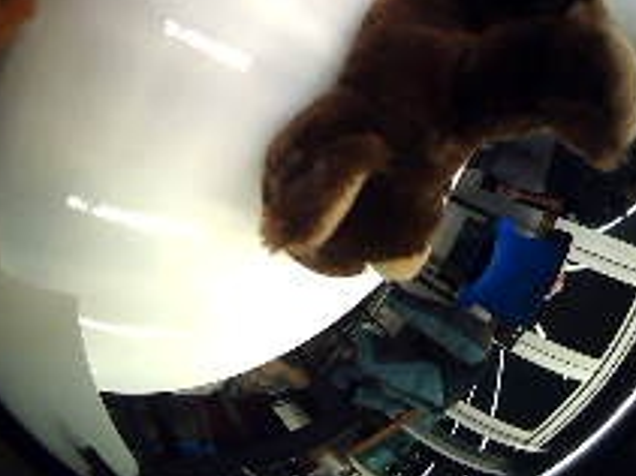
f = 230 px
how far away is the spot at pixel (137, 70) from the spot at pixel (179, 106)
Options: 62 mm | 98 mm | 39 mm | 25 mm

25 mm

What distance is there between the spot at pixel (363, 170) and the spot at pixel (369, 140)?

10 mm

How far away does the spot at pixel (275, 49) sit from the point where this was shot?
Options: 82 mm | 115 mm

82 mm

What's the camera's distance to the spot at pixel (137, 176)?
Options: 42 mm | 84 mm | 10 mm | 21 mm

84 mm

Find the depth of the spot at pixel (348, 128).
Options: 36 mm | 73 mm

73 mm

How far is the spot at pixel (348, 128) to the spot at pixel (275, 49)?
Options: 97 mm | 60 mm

60 mm

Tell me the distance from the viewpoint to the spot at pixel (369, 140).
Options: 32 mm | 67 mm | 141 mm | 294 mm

67 mm

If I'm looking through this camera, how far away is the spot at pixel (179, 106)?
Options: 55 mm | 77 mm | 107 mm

77 mm

